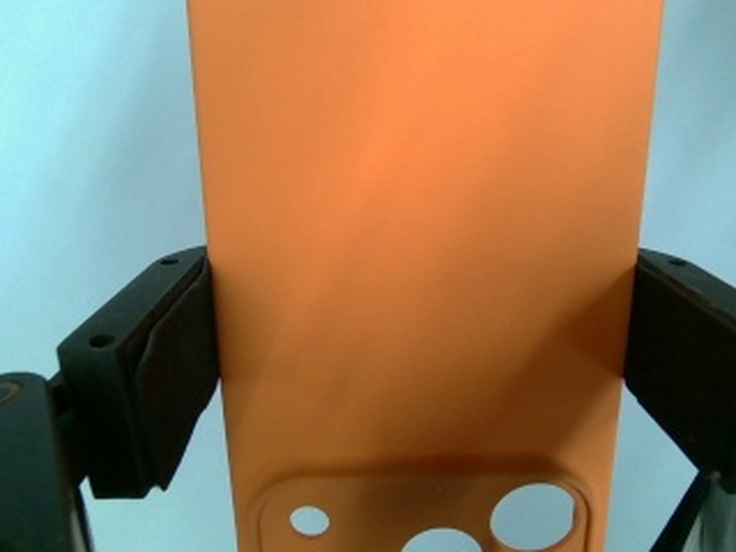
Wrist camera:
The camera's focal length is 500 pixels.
[INFO] less depth (the spot at (256, 449) vs the spot at (72, 217)): the spot at (256, 449)
[INFO] larger camera distance the spot at (37, 318) or the spot at (594, 408): the spot at (37, 318)
[INFO] the spot at (116, 281) depth estimate: 17.8 cm
